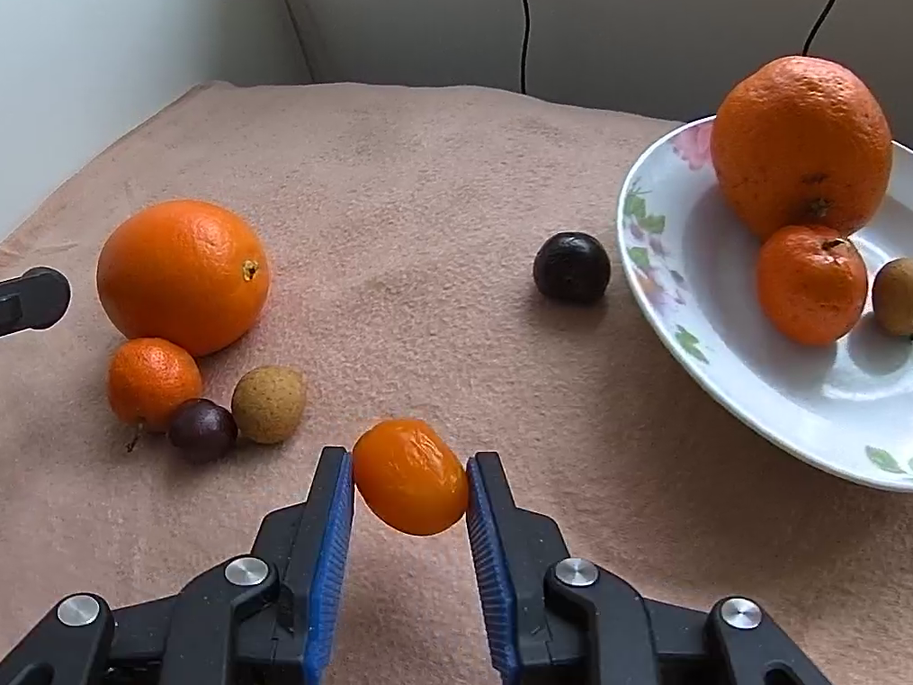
[request] Ignore everything else; how wide is the small orange near (411, 479) (cm)?
[reply] Around 2.8 centimetres
[request] how far the white floral plate near (876, 410) from the small orange near (411, 479)
Give it in cm.
[reply] Around 14.8 centimetres
